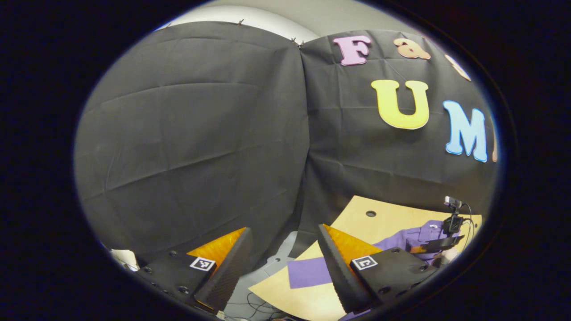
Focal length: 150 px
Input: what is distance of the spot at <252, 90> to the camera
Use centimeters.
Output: 74.4 cm.
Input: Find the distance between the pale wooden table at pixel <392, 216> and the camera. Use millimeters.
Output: 583 mm.
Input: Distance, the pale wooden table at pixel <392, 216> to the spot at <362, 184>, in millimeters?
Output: 341 mm.
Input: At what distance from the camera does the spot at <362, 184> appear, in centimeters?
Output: 86.4 cm.
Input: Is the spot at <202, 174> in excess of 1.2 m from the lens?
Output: Nope.
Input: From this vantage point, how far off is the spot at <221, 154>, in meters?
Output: 0.677 m.
